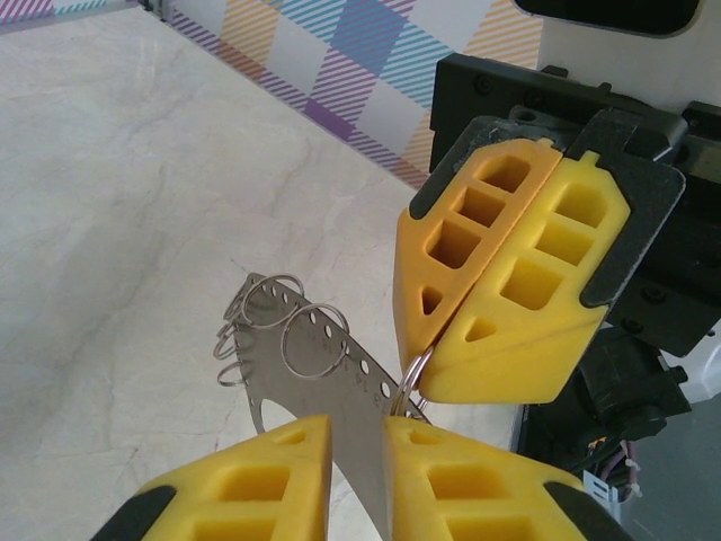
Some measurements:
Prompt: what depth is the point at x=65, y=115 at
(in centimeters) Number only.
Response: 46.1

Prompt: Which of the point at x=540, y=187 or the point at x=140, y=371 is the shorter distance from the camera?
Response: point at x=540, y=187

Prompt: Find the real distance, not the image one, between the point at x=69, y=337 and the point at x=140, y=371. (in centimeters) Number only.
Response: 5.8

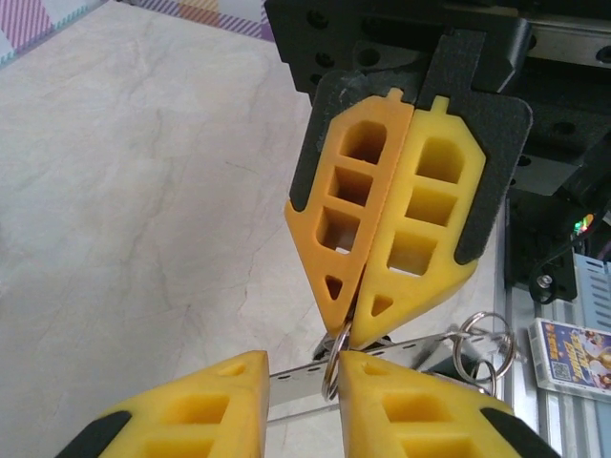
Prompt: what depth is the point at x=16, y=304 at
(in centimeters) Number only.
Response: 33.4

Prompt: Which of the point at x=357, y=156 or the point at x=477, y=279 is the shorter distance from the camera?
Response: point at x=357, y=156

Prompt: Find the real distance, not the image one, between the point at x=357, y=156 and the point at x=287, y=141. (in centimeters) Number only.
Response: 40.2

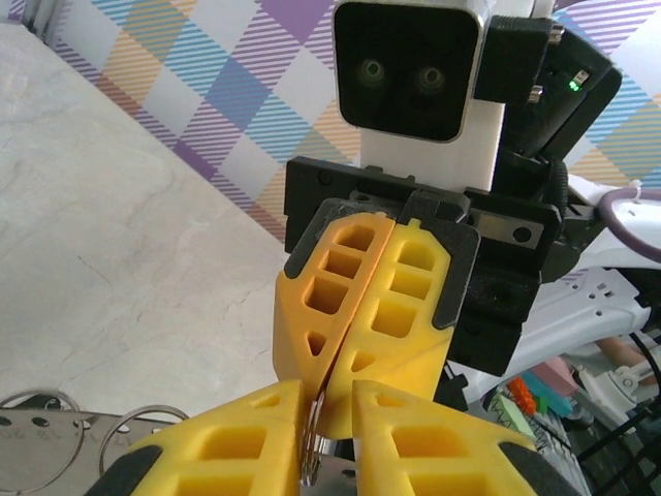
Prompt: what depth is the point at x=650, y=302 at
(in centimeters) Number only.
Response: 38.3

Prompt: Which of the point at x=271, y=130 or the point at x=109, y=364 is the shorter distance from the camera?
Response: point at x=109, y=364

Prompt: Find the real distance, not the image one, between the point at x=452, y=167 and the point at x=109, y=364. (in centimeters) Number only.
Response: 33.5

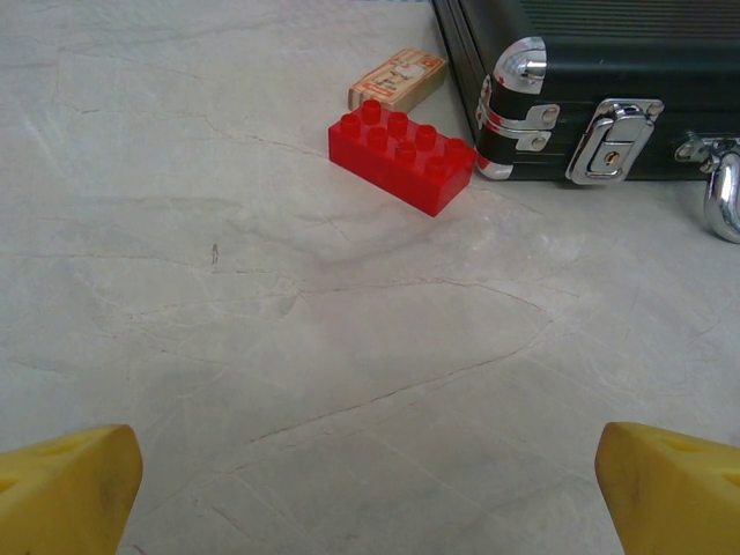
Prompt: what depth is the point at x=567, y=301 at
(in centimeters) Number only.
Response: 18.0

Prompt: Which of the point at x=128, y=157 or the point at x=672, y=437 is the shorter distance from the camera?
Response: point at x=672, y=437

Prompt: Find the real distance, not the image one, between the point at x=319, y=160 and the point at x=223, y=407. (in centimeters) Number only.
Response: 13.2

